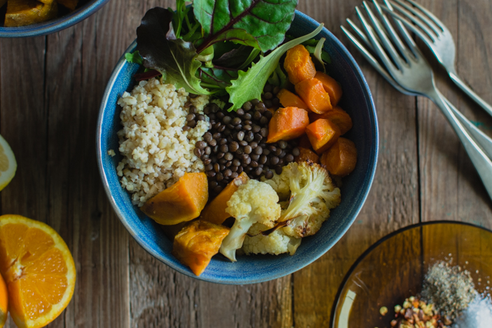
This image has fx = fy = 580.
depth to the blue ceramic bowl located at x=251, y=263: 35 cm
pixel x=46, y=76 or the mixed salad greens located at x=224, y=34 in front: the mixed salad greens located at x=224, y=34
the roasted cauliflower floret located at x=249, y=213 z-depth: 34 cm
